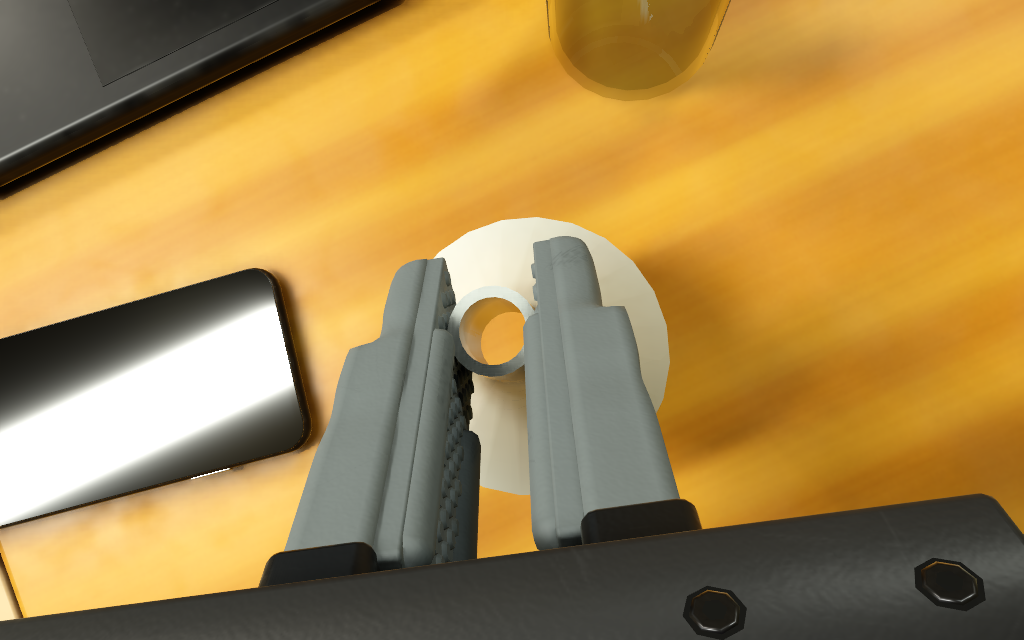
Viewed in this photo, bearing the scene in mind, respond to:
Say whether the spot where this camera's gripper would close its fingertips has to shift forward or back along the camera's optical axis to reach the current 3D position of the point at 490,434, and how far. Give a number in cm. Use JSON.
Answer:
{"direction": "forward", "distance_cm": 3.3}

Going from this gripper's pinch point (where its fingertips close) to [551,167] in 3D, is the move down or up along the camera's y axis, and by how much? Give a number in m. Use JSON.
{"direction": "up", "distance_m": 0.057}

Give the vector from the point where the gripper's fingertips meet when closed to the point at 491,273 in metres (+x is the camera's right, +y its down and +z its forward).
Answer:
(-0.003, -0.009, 0.031)

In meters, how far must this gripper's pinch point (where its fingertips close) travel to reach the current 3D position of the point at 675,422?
0.14

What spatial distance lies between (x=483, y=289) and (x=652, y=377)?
0.09m

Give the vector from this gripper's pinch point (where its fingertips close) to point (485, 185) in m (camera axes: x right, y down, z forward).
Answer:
(-0.008, -0.050, 0.138)

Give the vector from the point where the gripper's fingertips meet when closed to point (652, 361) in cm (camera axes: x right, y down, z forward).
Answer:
(4.0, 1.4, 4.9)

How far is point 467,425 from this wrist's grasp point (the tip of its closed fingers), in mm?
26

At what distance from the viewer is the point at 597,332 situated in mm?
112

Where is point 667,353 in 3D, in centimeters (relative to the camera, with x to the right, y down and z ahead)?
(4.4, 0.9, 21.0)

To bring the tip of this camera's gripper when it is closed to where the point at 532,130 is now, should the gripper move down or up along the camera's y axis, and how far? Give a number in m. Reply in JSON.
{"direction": "up", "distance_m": 0.072}

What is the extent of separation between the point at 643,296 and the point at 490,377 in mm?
84

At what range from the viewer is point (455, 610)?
0.207 feet

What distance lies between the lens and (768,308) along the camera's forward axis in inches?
10.94

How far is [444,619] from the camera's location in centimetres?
6.2

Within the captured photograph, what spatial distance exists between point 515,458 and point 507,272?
0.160 ft

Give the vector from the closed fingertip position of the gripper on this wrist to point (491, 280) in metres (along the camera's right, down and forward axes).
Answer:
(-0.003, -0.007, 0.027)

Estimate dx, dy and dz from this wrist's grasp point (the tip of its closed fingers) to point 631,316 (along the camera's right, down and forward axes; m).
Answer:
(0.034, 0.001, 0.044)

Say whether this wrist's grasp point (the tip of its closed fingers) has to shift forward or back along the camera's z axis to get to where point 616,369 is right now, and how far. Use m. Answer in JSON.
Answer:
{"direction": "back", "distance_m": 0.049}

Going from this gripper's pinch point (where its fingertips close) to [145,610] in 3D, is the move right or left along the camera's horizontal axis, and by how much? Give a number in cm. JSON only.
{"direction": "left", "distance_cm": 3.2}
